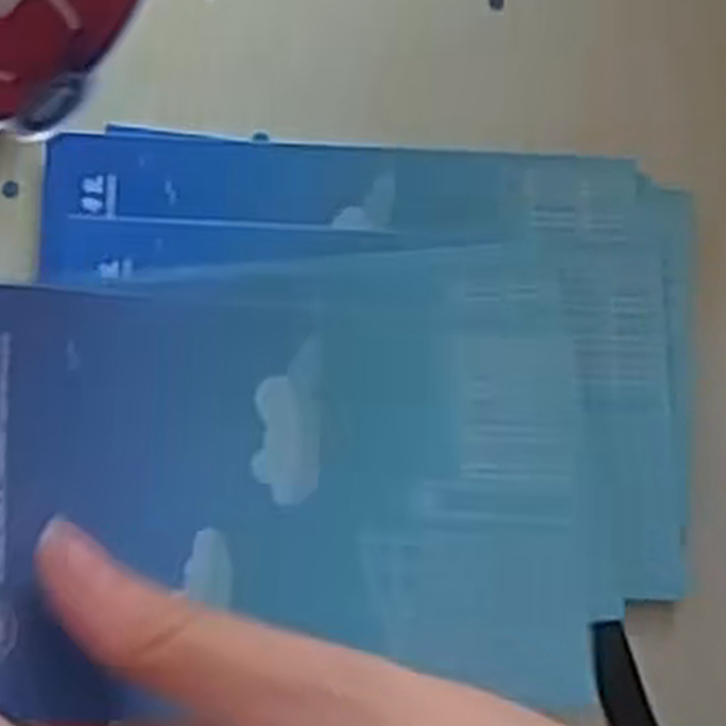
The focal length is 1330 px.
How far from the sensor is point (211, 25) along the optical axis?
31.0cm

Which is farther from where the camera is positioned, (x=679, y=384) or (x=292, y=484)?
(x=679, y=384)

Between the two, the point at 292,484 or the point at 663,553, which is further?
the point at 663,553

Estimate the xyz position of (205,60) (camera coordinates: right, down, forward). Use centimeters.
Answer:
(-3.7, -7.2, 31.1)

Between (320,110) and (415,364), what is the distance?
0.251 ft

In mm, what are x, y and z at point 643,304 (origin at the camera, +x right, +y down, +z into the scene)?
(61, -13, 307)

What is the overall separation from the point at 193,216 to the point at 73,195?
0.089ft

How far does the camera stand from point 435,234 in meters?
0.299

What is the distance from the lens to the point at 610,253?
0.307 m

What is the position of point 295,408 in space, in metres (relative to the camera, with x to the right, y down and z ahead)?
(-0.014, 0.009, 0.263)

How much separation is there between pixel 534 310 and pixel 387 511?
6.1 centimetres

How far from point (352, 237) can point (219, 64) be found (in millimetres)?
56

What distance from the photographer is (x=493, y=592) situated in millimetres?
271

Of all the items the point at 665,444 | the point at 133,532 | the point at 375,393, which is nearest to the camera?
the point at 133,532

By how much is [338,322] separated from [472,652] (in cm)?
7.0

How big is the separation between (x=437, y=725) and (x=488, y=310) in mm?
109

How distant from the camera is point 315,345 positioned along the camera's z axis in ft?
0.878

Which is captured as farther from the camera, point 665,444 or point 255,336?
point 665,444

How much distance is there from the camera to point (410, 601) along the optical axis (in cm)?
26.3

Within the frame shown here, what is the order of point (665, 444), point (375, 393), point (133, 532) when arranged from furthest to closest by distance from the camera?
point (665, 444) → point (375, 393) → point (133, 532)

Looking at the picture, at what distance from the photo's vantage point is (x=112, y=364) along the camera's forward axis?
0.819 ft

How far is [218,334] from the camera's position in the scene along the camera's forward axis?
0.852ft

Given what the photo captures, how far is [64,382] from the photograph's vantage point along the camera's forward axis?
9.65 inches
